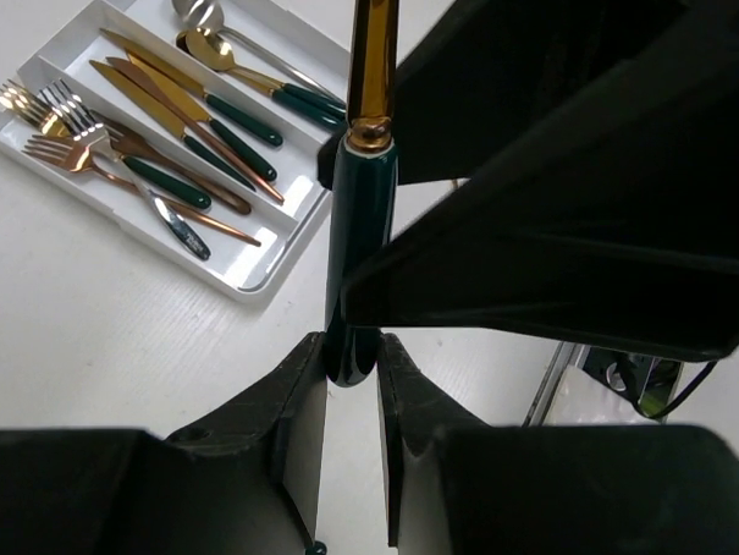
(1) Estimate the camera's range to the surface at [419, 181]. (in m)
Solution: approx. 0.142 metres
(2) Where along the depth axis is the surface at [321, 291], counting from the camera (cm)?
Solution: approx. 45.2 centimetres
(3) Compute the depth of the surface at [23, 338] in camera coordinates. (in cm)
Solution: approx. 37.5 centimetres
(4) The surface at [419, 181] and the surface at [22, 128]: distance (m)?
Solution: approx. 0.425 metres
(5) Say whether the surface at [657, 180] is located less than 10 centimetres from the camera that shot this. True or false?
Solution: true
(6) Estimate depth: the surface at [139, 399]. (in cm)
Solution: approx. 38.7 centimetres
